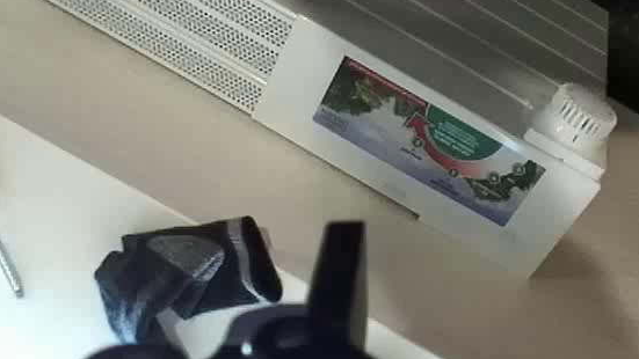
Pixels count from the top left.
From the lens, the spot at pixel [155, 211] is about 659 millimetres away.
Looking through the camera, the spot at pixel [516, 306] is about 750 millimetres away.
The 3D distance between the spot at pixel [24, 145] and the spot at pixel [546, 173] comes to 414 millimetres.
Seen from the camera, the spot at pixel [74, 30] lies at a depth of 777 millimetres.
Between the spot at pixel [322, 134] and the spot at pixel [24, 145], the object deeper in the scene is the spot at pixel [322, 134].
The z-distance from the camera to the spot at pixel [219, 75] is 777 millimetres.
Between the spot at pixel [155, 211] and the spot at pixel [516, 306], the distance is 322 millimetres.
